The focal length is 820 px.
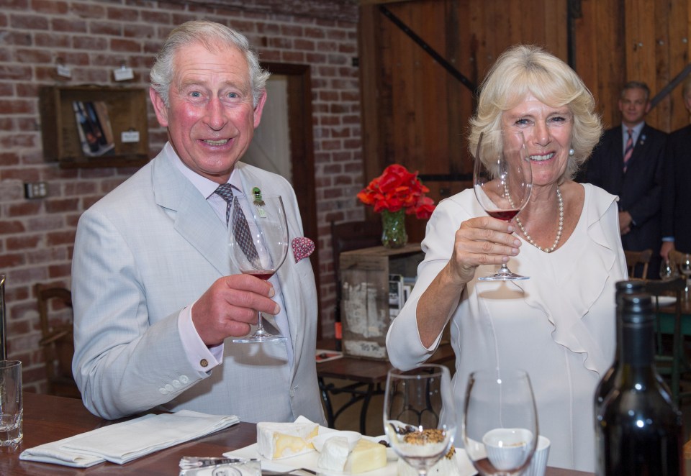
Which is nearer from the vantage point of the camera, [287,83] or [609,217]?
[609,217]

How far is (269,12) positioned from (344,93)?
3.43 feet

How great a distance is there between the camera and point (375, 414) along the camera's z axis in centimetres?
496

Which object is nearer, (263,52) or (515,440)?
(515,440)

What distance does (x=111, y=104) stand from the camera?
495 centimetres

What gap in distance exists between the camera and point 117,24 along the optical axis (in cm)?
512

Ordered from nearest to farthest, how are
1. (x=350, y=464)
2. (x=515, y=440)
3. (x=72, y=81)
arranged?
1. (x=515, y=440)
2. (x=350, y=464)
3. (x=72, y=81)

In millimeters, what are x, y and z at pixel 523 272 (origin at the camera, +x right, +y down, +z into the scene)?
(427, 82, 1963)

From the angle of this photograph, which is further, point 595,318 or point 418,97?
point 418,97

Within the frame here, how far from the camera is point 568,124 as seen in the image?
2045 mm

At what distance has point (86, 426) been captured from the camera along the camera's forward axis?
5.32 feet

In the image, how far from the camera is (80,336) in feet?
5.46

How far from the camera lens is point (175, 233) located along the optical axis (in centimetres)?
182

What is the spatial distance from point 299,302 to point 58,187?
3280 mm

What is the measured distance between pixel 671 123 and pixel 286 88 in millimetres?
2888

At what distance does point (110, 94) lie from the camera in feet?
16.2

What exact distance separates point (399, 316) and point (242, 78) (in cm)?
66

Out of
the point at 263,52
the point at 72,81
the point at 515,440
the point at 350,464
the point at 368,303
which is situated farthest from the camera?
the point at 263,52

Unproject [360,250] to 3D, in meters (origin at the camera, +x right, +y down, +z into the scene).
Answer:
(0.06, 0.05, 3.28)

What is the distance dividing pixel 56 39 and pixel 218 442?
3928 mm

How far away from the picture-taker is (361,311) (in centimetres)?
325

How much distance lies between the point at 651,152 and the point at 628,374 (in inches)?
202

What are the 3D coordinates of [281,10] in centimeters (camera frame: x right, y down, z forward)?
(-49, -172, 618)
